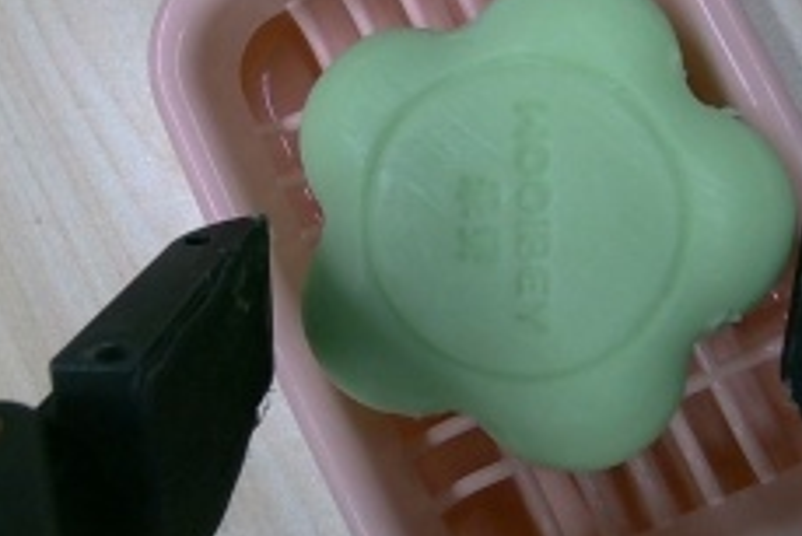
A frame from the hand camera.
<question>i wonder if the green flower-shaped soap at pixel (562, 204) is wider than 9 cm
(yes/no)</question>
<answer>No.</answer>
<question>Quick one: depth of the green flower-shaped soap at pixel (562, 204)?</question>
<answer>9.0 cm.</answer>
